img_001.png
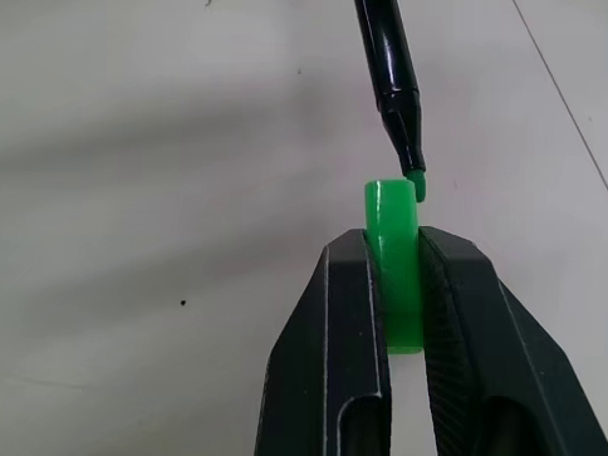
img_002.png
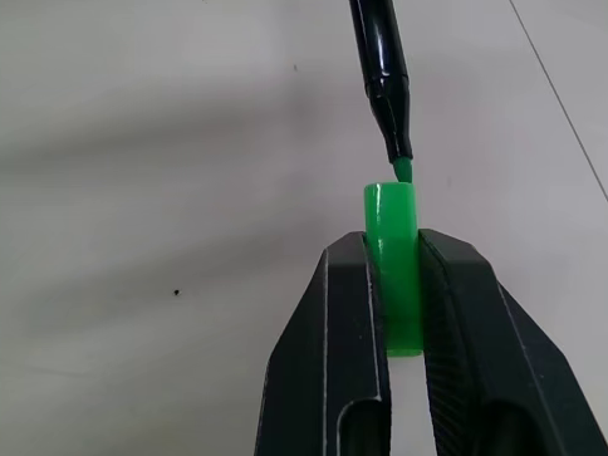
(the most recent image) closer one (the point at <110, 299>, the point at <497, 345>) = point at <497, 345>
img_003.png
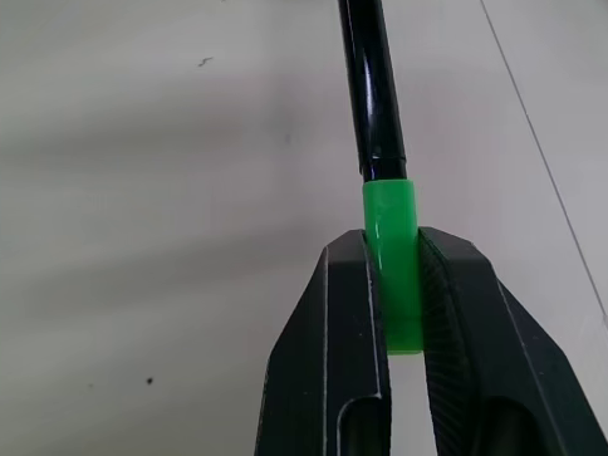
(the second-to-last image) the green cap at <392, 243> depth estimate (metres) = 0.095
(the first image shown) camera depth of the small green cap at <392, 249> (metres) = 0.093
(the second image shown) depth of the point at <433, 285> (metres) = 0.079
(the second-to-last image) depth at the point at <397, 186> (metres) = 0.099
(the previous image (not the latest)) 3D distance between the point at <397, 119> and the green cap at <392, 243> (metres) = 0.035
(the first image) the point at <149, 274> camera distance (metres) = 0.157
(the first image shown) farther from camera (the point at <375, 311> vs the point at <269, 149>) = point at <269, 149>
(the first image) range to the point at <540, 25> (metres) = 0.271
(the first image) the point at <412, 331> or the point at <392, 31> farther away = point at <392, 31>
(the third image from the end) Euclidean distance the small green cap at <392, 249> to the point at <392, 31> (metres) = 0.067
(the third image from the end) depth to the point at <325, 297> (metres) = 0.073
